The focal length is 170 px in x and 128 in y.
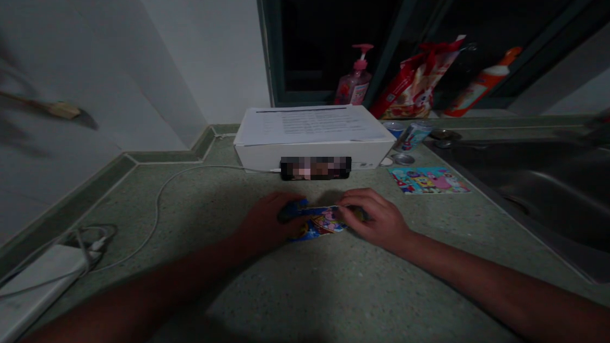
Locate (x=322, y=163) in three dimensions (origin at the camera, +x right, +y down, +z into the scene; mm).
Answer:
(38, -24, 401)

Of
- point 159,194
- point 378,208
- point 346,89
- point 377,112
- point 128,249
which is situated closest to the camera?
point 378,208

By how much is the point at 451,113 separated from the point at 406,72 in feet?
0.907

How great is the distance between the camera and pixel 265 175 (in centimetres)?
42.9

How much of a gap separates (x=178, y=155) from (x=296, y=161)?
13.10 inches

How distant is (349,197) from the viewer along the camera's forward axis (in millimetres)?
275

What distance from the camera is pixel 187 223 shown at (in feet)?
1.075

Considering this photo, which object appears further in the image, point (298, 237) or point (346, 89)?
point (346, 89)

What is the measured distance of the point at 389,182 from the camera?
1.417 ft

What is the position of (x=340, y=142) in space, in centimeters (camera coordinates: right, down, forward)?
(7.2, -8.2, 35.8)

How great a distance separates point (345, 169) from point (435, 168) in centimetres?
25.4

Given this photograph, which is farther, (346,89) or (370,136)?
(346,89)

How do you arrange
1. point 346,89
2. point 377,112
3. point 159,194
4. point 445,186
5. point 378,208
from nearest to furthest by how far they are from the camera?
point 378,208
point 159,194
point 445,186
point 346,89
point 377,112

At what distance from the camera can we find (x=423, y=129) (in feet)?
1.478

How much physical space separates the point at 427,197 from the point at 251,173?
1.366 feet

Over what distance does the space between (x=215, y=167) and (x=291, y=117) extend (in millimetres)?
272

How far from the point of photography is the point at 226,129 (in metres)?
0.563

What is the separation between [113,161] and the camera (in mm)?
384

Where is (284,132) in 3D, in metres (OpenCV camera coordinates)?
(-0.049, -0.120, 0.378)

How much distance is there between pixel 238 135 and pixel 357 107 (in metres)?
0.354

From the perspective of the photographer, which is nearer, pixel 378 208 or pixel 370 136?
pixel 378 208

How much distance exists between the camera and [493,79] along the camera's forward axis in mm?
499

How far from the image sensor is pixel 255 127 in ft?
1.263
